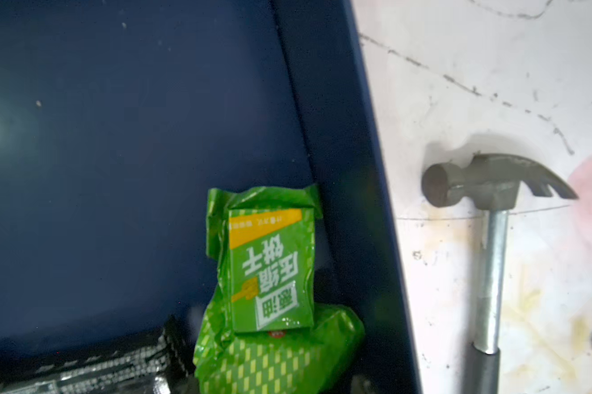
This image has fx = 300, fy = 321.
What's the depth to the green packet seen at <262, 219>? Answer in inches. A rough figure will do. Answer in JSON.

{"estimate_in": 4}

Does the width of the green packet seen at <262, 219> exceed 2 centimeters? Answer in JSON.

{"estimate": true}

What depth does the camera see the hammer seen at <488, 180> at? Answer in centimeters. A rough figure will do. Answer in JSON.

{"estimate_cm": 12}

